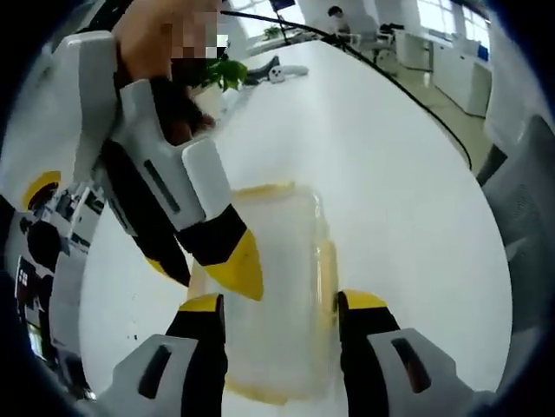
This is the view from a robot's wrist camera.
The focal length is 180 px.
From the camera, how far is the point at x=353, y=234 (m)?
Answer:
around 0.193 m
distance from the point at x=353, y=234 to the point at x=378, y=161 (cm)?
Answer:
around 12.0 cm
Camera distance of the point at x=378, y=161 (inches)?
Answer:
around 9.1 in
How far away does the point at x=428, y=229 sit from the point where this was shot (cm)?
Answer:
around 16.1 cm
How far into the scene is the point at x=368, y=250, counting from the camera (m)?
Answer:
around 0.178 m
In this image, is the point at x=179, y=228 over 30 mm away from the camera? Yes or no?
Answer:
yes
